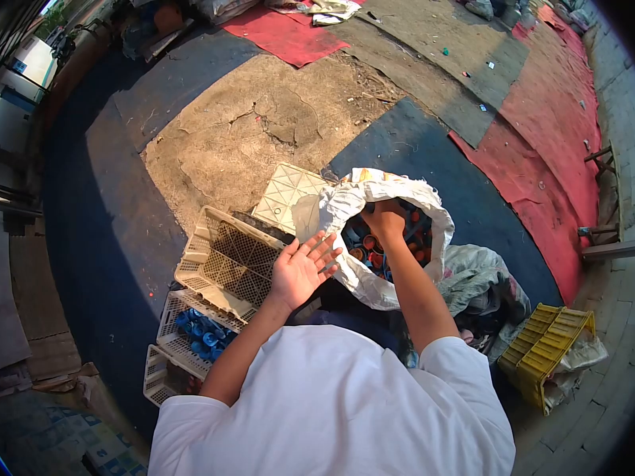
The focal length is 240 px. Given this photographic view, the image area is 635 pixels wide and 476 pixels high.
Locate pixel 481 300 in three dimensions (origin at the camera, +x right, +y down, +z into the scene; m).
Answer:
(0.556, 0.206, 0.662)

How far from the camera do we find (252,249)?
1.061 m

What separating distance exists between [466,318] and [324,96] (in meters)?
1.667

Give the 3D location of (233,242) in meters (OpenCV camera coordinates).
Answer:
(-0.387, 0.022, 1.078)

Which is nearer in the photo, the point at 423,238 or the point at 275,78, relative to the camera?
the point at 423,238

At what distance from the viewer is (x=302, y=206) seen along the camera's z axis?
0.626m

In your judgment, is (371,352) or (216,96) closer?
(371,352)

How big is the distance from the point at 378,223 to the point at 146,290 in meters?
1.904

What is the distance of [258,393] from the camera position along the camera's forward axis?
234mm

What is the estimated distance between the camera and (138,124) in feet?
5.495

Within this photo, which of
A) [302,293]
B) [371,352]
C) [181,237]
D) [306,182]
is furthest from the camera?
[181,237]

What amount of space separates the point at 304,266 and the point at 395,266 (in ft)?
0.629

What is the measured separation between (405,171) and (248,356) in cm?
150.1

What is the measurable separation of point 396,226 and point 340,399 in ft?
1.401

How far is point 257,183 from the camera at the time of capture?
1.571m

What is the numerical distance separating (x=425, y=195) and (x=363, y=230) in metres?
0.205

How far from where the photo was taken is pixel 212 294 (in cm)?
95.2

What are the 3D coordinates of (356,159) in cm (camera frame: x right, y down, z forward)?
(26.3, -51.3, 153.4)

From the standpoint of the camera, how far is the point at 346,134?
1.564 m

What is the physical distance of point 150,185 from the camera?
1.614 metres

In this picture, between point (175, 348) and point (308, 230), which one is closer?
point (308, 230)

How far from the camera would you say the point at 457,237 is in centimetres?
142.8

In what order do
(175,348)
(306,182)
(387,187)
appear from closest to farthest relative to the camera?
(387,187) → (175,348) → (306,182)
